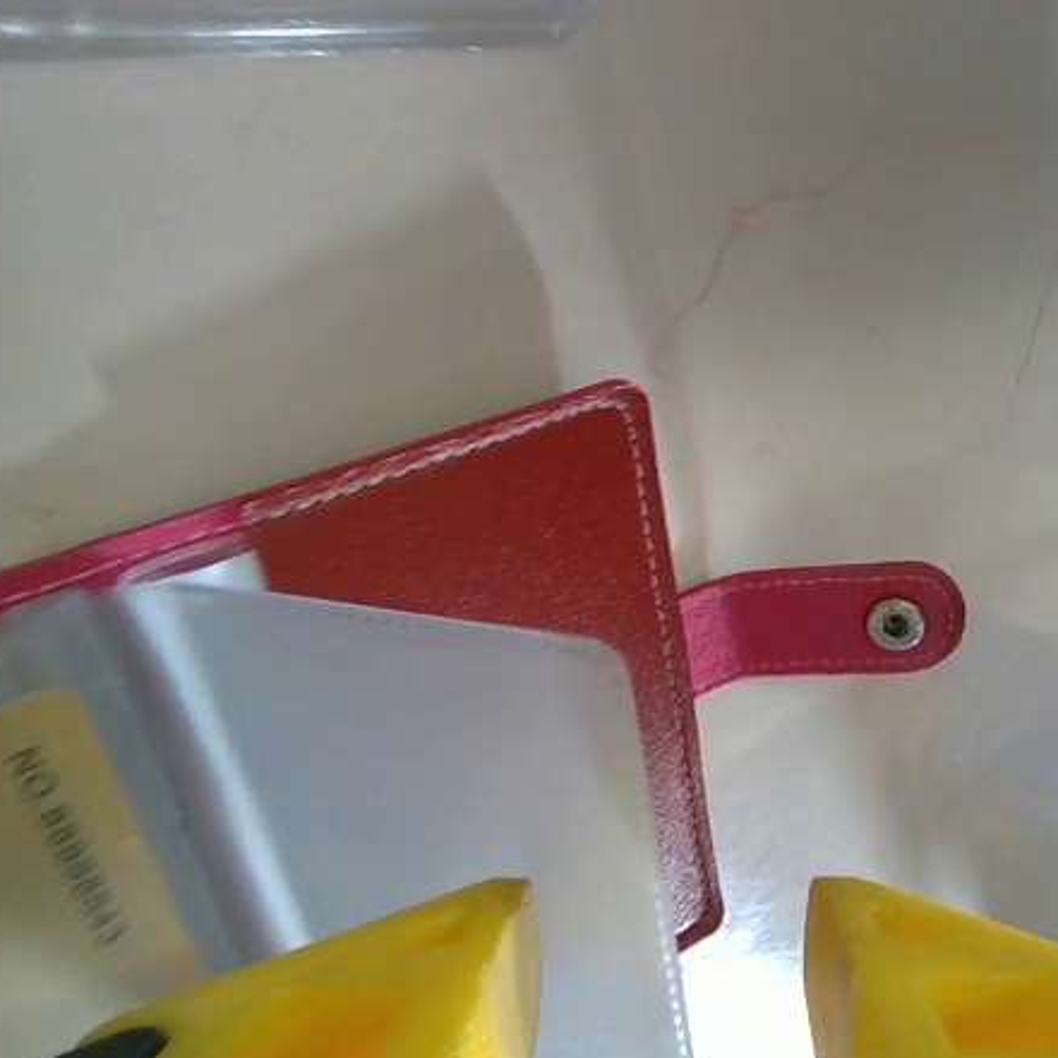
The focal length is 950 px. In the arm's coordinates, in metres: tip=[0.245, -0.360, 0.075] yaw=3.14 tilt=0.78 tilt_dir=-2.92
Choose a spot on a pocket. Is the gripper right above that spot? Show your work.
Pocket: pixel (418, 768)
Spot straight below the gripper: (411, 756)
Gap right in the picture ≈ 0.000 m
Gap up in the picture ≈ -0.003 m
Picture right, in the arm's axes = (cos(yaw), sin(yaw)) = (cos(3.14), sin(3.14)) = (-1.000, 0.002)
Picture up, in the arm's axes = (-sin(yaw), cos(yaw)) = (-0.002, -1.000)
Move = gap right × picture right + gap up × picture up = 0.000 × (-1.000, 0.002) + (-0.003) × (-0.002, -1.000) = (0.000, 0.003) m
Goal = tip + move = (0.245, -0.360) + (0.000, 0.003) = (0.245, -0.357) m
Distance to move = √(0.000² + 0.003²) = 0.003 m
Lined up (within 0.02 m)? 0.003 < 0.02, so yes
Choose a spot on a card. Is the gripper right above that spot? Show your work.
Card: pixel (8, 804)
Spot straight below the gripper: (411, 756)
Gap right in the picture ≈ -0.046 m
Gap up in the picture ≈ 0.013 m (measured parallel to the ground, though from here the point appears below the landing spot)
Picture right, in the arm's axes = (cos(yaw), sin(yaw)) = (cos(3.14), sin(3.14)) = (-1.000, 0.002)
Picture up, in the arm's axes = (-sin(yaw), cos(yaw)) = (-0.002, -1.000)
Move = gap right × picture right + gap up × picture up = -0.046 × (-1.000, 0.002) + 0.013 × (-0.002, -1.000) = (0.046, -0.013) m
Goal = tip + move = (0.245, -0.360) + (0.046, -0.013) = (0.291, -0.373) m
Distance to move = √(0.046² + (-0.013)²) = 0.048 m
Lined up (within 0.02 m)? 0.048 ≥ 0.02, so no
